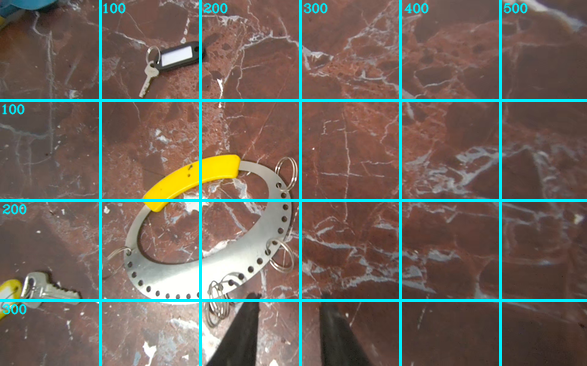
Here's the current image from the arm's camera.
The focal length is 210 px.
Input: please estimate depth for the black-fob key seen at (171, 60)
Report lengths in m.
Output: 0.189 m.
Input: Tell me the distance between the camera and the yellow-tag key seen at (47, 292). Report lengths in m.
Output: 0.161 m.
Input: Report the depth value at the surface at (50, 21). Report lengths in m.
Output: 0.230 m.
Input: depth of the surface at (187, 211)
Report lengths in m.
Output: 0.162 m.
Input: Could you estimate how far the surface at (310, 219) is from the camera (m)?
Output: 0.148 m.
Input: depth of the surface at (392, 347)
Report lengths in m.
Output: 0.125 m.
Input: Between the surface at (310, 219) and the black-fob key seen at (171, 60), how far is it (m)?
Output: 0.183 m.
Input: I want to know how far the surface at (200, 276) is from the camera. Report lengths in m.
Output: 0.148 m.
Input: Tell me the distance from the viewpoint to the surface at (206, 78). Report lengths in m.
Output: 0.185 m.
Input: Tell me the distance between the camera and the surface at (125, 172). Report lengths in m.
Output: 0.177 m.
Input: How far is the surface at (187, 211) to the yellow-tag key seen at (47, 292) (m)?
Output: 0.125 m.
